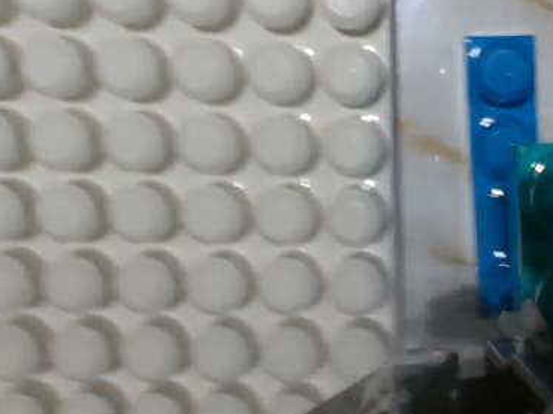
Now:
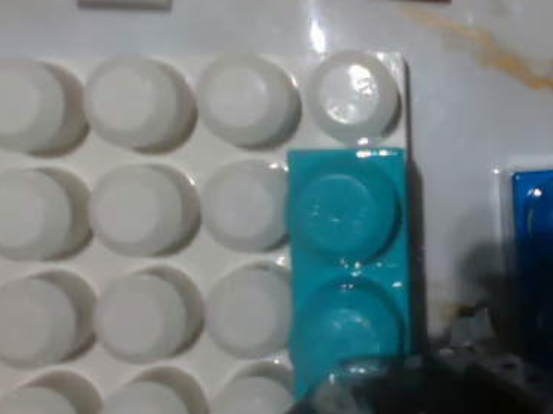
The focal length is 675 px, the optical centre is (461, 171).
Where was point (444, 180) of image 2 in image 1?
[422, 50]
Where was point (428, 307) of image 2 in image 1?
[409, 142]
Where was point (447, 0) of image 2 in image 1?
out of view
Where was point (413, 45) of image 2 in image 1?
out of view
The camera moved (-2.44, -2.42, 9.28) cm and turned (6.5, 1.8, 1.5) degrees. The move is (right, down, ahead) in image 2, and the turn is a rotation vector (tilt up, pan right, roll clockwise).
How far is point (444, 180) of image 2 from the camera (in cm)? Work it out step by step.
Match in image 1: (422, 50)
Lens distortion: small
Corrected for the turn = (422, 50) rotated by (-6.5, -1.8, -1.5) degrees = (399, 129)
Disparity in y = 129 - 180 = -51 px
Pixels from centre = 129 - 171 = -42 px
Depth = (focal length · move down - pixels from centre · move ahead) / disparity = (675 · (-2.42) - (-42) · 9.28) / (-51) = (-1633.5 - (-389.76)) / (-51) = -1243.74 / (-51) = 24.4 cm
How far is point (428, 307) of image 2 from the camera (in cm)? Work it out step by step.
Match in image 1: (409, 142)
Lens distortion: small
Corrected for the turn = (409, 142) rotated by (-6.5, -1.8, -1.5) degrees = (388, 220)
Disparity in y = 220 - 307 = -87 px
Pixels from centre = 220 - 171 = 49 px
Depth = (focal length · move down - pixels from centre · move ahead) / disparity = (675 · (-2.42) - 49 · 9.28) / (-87) = (-1633.5 - 454.72) / (-87) = -2088.22 / (-87) = 24.0 cm
